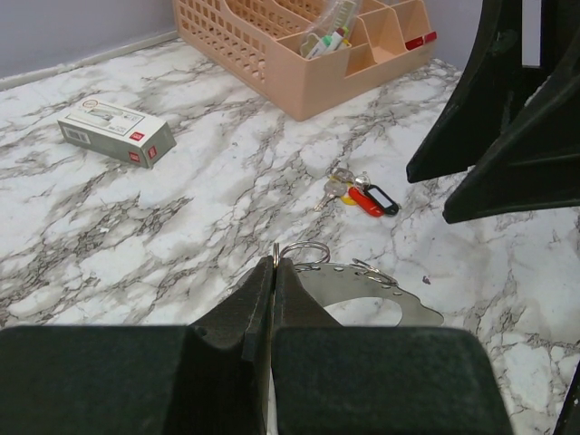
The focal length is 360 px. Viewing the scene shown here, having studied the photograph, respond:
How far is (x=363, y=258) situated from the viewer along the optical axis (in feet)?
1.164

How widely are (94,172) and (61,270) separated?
0.417 ft

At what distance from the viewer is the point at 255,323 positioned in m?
0.081

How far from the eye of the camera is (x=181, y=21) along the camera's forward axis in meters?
0.591

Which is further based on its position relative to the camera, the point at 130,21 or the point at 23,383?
the point at 130,21

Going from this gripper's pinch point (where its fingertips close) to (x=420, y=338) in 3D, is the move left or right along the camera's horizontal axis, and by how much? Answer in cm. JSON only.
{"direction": "right", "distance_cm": 1.9}

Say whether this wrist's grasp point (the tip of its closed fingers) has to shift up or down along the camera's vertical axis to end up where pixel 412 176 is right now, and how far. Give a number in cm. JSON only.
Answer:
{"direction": "up", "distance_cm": 4.8}

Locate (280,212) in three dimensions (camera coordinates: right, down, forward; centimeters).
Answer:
(-1.3, -1.0, 38.2)

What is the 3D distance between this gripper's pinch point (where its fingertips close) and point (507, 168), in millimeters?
112

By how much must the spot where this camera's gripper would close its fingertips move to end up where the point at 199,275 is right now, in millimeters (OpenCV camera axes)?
(-79, 30, 176)

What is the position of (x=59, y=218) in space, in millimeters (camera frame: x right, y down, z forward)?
(-232, -3, 349)

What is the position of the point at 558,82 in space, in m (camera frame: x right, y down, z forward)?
(0.109, -0.057, 0.144)

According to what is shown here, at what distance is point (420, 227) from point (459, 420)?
1.253 feet

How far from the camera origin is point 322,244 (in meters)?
0.359

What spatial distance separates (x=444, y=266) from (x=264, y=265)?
279mm

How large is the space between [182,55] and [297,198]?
0.359 m

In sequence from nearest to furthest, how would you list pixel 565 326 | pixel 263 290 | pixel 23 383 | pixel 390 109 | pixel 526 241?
pixel 23 383, pixel 263 290, pixel 565 326, pixel 526 241, pixel 390 109

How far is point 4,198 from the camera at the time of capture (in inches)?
14.12

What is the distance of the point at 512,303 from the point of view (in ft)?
1.109

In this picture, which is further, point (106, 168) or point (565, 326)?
point (106, 168)

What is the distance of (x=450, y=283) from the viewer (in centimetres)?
34.6

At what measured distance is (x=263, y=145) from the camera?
451 millimetres

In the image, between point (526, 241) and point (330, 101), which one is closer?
point (526, 241)

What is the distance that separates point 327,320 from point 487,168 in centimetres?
12.0

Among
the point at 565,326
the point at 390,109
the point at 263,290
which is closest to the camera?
the point at 263,290

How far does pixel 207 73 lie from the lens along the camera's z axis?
1.801 ft

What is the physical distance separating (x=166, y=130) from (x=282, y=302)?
37.3 cm
